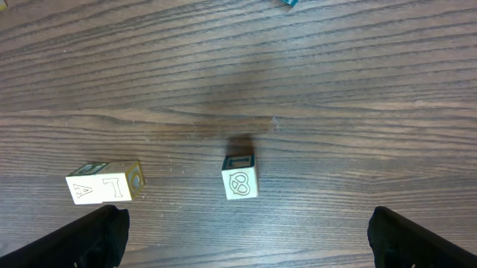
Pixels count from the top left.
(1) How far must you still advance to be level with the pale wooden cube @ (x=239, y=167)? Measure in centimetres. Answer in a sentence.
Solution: The fingertips would draw level with the pale wooden cube @ (x=239, y=167) after a forward move of 10.8cm.
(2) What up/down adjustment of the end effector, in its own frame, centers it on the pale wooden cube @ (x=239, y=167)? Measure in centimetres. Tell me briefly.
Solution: Go 4.7cm down.
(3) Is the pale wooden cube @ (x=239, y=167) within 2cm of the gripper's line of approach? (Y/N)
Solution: N.
